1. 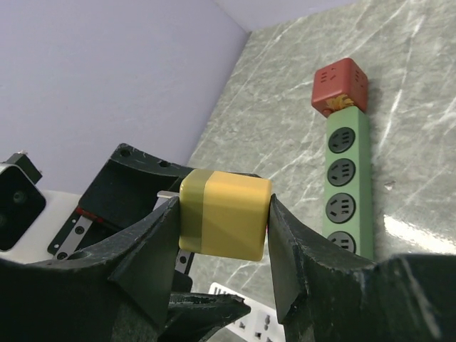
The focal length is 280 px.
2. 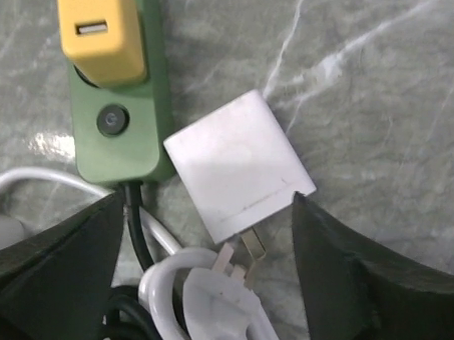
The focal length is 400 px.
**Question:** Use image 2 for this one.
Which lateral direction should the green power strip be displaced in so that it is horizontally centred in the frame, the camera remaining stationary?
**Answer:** right

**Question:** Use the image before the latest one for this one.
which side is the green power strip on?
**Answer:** right

